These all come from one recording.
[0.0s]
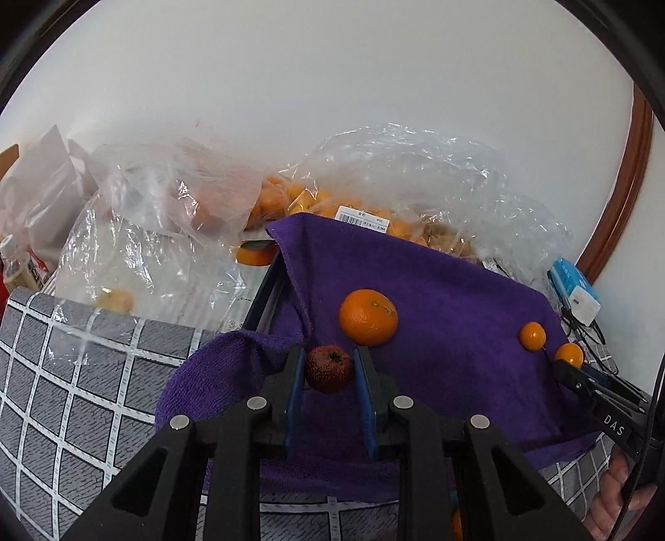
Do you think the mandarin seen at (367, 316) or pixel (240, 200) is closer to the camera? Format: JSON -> {"result": "mandarin seen at (367, 316)"}
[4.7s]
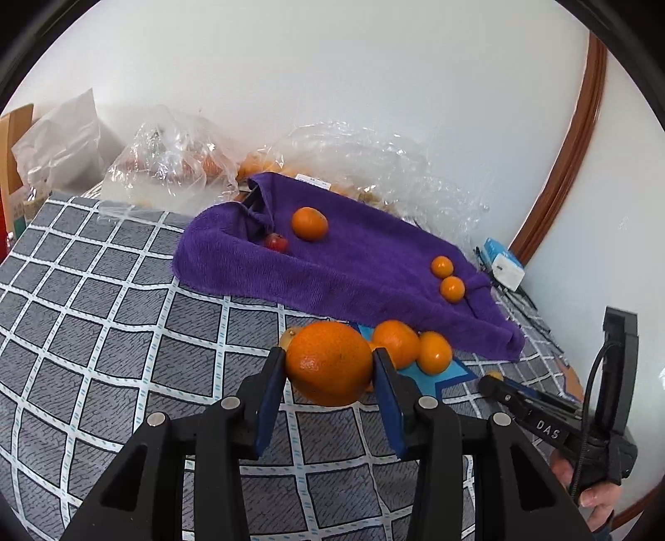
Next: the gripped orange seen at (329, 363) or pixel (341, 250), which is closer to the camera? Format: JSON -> {"result": "gripped orange seen at (329, 363)"}
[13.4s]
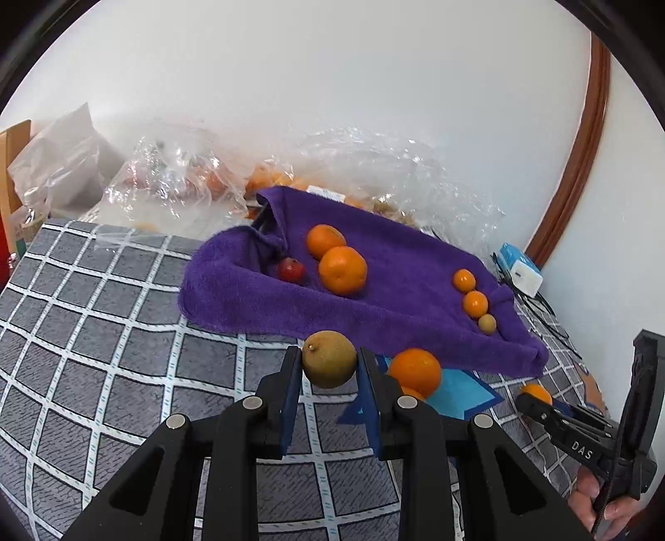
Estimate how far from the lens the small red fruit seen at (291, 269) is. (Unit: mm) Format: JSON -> {"result_mm": 206}
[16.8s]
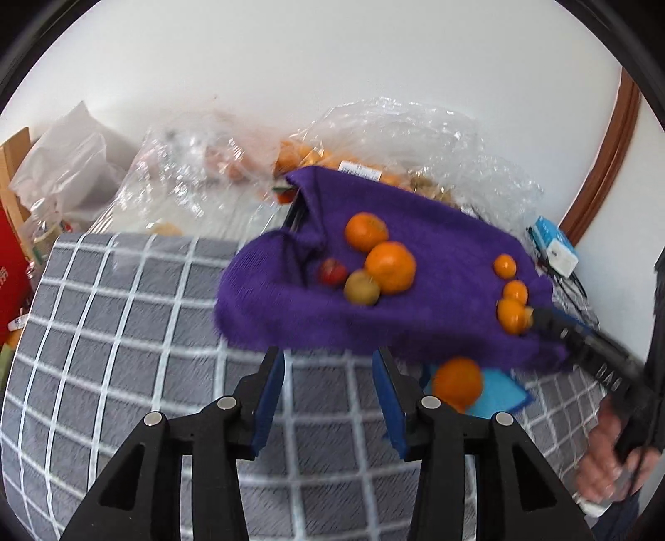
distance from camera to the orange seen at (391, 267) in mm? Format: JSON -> {"result_mm": 190}
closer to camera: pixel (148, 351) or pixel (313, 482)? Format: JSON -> {"result": "pixel (313, 482)"}
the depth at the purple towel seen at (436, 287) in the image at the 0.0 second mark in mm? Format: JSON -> {"result_mm": 246}
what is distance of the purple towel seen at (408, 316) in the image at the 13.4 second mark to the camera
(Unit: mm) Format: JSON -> {"result_mm": 179}
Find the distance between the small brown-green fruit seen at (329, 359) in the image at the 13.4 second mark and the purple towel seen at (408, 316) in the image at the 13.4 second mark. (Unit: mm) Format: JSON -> {"result_mm": 91}
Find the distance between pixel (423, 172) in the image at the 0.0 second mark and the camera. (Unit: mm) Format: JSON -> {"result_mm": 288}
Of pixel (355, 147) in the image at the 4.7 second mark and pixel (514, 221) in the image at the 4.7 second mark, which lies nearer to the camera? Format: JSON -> {"result": "pixel (355, 147) in the image at the 4.7 second mark"}
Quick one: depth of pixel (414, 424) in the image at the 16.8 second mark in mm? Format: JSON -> {"result_mm": 66}
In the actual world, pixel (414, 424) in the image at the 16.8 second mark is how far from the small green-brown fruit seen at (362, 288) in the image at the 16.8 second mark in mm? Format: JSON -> {"result_mm": 124}
